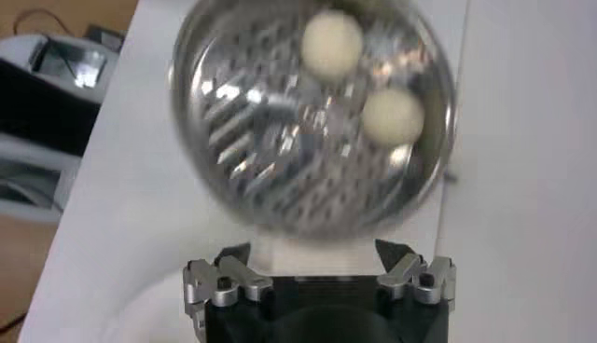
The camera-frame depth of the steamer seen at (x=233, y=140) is 355 mm.
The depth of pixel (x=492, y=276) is 535 mm.
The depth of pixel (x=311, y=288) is 157 mm.
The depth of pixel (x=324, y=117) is 382 mm.
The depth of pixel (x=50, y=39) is 930 mm.
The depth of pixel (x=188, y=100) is 337 mm.
